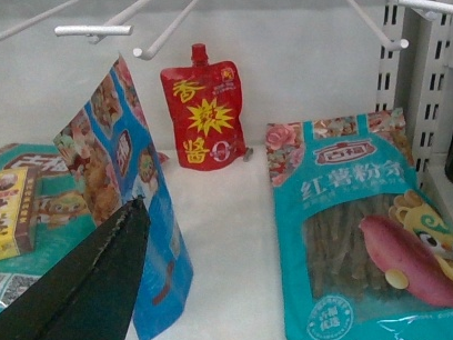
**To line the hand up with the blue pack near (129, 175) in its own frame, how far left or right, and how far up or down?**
13.6 cm to the left, then 15.6 cm down

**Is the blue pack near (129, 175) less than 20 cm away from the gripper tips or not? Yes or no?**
no

